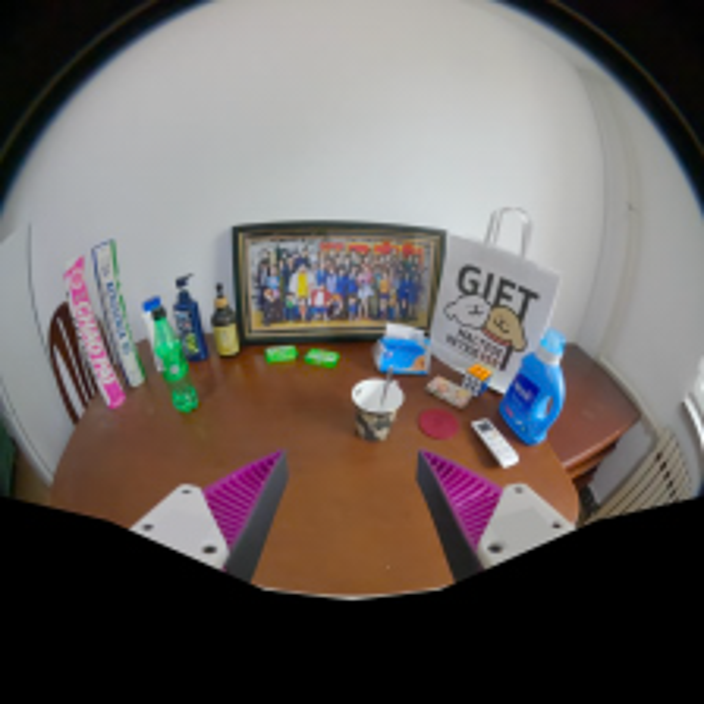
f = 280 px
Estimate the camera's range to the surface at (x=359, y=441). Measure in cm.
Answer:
51.6 centimetres
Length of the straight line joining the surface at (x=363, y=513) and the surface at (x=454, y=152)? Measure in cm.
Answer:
97.4 centimetres
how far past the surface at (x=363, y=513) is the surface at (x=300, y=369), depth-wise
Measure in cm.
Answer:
32.5 centimetres
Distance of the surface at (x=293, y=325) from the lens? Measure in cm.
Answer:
79.4 centimetres
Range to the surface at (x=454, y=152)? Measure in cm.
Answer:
65.0 centimetres
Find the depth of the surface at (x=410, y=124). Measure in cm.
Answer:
59.0 centimetres
